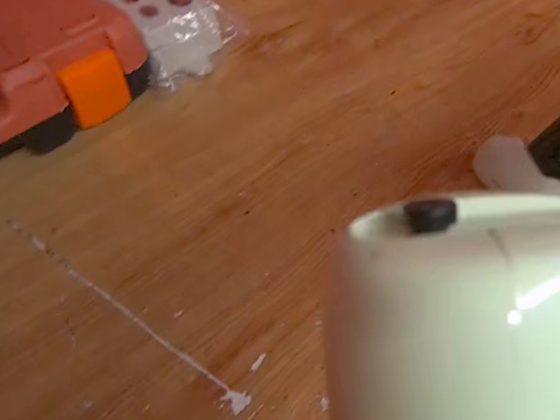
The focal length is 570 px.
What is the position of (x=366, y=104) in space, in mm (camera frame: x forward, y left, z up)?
(443, -67, 76)

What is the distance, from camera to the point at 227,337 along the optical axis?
0.340 m

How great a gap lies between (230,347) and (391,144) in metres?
0.174

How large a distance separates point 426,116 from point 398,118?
0.071ft

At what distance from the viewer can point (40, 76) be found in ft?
1.290

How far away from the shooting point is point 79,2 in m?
0.426

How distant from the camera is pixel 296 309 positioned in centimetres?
34.5

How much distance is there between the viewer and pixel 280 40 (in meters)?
0.493

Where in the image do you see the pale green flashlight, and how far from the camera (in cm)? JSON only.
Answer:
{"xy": [484, 416], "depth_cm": 5.4}

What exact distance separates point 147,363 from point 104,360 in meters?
0.021

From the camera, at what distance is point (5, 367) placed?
34.5cm

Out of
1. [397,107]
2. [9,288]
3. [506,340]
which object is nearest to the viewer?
[506,340]

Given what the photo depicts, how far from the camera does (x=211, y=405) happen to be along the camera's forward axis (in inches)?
12.53

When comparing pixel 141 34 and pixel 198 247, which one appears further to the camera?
pixel 141 34

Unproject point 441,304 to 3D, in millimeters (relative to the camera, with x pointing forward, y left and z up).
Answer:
(54, -16, -9)

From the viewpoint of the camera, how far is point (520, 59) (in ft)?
1.533

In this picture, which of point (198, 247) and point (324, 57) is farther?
point (324, 57)
